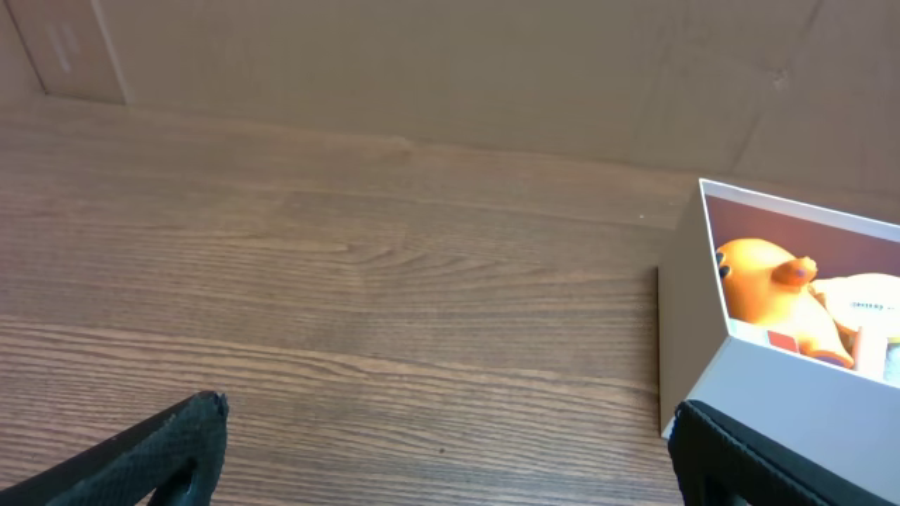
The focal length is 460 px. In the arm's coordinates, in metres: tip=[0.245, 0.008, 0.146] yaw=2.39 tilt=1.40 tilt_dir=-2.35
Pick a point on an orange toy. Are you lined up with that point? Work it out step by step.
Orange toy: pixel (767, 276)
Where the gripper would land if it went straight down: below the picture
Error right in the picture ≈ 0.239 m
Error up in the picture ≈ 0.196 m
Picture right, in the arm's axes = (cos(yaw), sin(yaw)) = (cos(2.39), sin(2.39)) = (-0.731, 0.683)
Picture up, in the arm's axes = (-sin(yaw), cos(yaw)) = (-0.683, -0.731)
Move = error right × picture right + error up × picture up = 0.239 × (-0.731, 0.683) + 0.196 × (-0.683, -0.731) = (-0.309, 0.020) m
Target = tip + move = (0.245, 0.008) + (-0.309, 0.020) = (-0.064, 0.028) m
Distance to move = √((-0.309)² + 0.020²) = 0.310 m
Lined up (within 0.02 m)? 0.310 ≥ 0.02, so no
